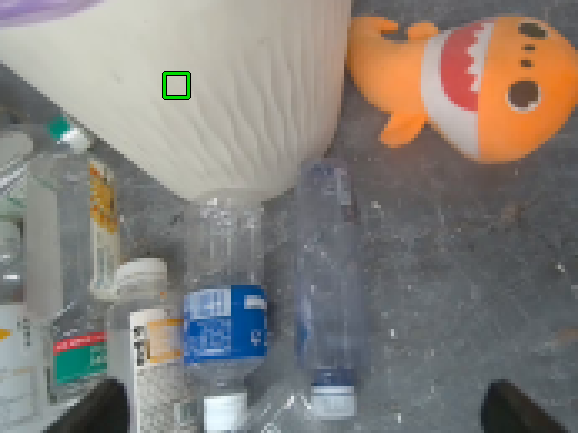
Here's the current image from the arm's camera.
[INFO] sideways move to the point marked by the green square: left 2.4 inches
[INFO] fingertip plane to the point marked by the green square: 4.7 inches
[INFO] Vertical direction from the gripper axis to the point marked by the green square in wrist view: up
